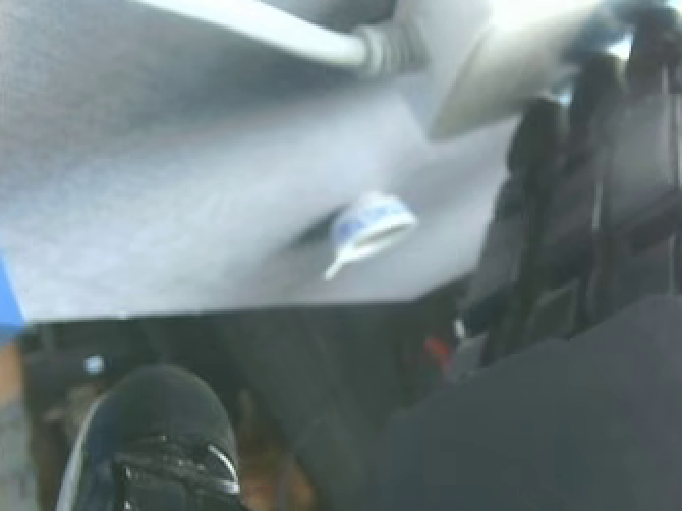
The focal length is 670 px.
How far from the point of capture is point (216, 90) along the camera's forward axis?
0.184m

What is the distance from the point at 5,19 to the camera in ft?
0.431

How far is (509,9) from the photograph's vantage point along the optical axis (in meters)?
0.124

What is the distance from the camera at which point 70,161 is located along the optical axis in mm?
192

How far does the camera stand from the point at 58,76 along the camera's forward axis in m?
0.153

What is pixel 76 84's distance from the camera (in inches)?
6.25

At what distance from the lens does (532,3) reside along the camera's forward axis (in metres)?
0.124
